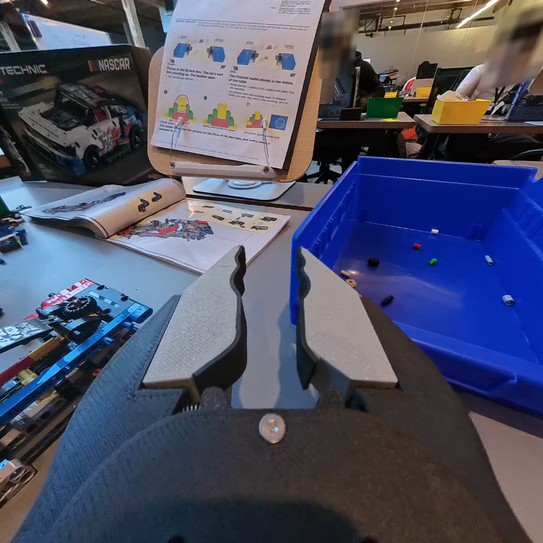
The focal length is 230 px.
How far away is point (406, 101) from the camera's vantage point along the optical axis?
3.03m

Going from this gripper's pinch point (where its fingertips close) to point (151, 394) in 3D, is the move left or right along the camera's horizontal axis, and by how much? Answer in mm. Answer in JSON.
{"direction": "left", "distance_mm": 31}

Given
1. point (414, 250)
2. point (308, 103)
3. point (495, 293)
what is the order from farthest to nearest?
point (308, 103) → point (414, 250) → point (495, 293)

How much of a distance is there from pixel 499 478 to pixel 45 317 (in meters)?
0.32

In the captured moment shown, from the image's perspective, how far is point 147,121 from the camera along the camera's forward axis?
504 millimetres

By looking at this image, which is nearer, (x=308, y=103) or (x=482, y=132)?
(x=308, y=103)

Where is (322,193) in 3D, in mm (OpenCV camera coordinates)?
(116, -179, 522)

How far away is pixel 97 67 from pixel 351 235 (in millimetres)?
601

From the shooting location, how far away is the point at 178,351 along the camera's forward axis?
2.79 inches

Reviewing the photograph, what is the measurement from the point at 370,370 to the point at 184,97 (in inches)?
22.02

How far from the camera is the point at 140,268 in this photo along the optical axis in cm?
30.9

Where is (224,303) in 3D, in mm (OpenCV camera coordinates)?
(-18, 13, 90)

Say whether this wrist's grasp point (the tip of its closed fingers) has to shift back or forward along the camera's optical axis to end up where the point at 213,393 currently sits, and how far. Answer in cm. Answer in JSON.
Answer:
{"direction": "back", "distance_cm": 9.4}

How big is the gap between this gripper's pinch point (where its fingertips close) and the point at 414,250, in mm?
263

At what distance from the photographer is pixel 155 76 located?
1.468ft

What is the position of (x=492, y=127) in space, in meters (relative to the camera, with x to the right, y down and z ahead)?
(1.115, -0.727, 1.149)

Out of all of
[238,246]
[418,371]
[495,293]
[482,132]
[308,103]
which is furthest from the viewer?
[482,132]

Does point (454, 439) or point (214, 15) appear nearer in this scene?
point (454, 439)

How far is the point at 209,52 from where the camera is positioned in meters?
0.42

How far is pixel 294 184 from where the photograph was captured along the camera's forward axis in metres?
0.58

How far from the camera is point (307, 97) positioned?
1.299 ft

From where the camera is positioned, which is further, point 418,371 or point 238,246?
point 238,246

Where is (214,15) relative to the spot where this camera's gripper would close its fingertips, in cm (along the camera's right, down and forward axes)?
(-10.4, -45.4, 26.4)

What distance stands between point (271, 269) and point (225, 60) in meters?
0.41

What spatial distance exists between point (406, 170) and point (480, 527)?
0.39 m

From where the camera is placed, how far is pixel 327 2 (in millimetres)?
382

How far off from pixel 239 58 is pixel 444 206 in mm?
432
